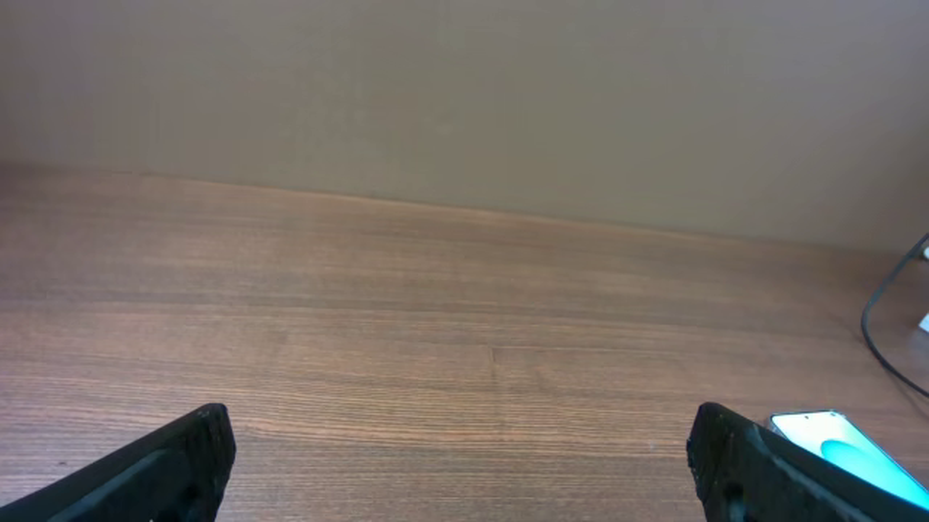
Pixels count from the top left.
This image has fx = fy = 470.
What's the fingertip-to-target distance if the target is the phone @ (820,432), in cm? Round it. 38 centimetres
